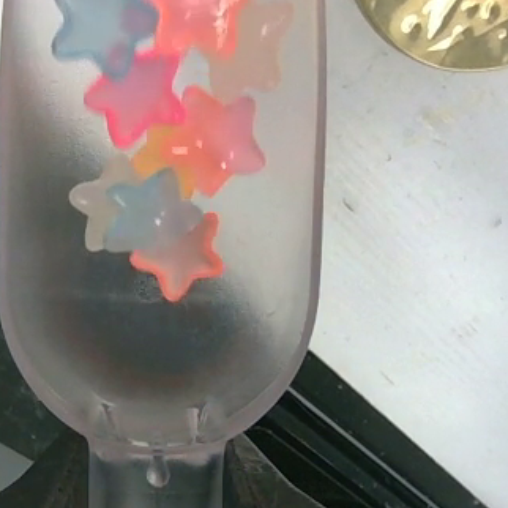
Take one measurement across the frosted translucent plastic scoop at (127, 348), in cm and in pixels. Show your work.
True size ≈ 5.3 cm
Endpoints: (12, 348), (304, 350)
Apparent size = √((304 - 12)² + (350 - 348)²) = 292 px
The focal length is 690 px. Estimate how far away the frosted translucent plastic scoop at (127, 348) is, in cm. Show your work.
Distance = focal length × true size / apparent size = 690 × 5.3 / 292 = 12.5 cm
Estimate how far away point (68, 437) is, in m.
0.129
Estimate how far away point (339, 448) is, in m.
0.360
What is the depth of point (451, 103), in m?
0.231
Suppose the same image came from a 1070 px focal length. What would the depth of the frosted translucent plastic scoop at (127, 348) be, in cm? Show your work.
Distance = focal length × true size / apparent size = 1070 × 5.3 / 292 = 19.4 cm
